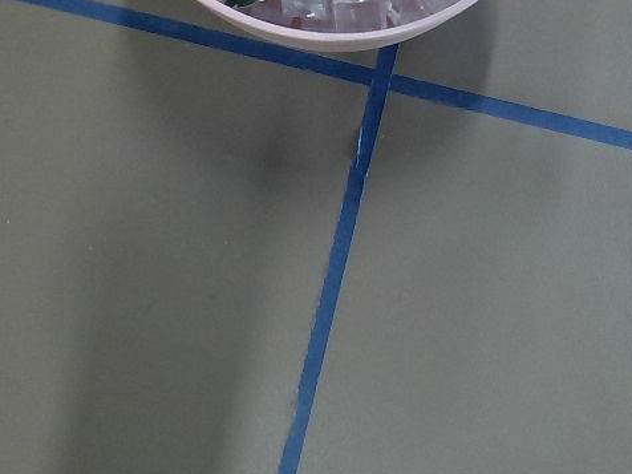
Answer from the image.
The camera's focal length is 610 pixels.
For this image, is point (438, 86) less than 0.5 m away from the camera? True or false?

True.

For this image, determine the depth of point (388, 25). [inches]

11.5 in.

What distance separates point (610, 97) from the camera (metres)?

0.336 m.

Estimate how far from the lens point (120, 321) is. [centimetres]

34.0 cm.

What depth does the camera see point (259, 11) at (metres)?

0.290 m.

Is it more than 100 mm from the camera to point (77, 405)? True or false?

True.

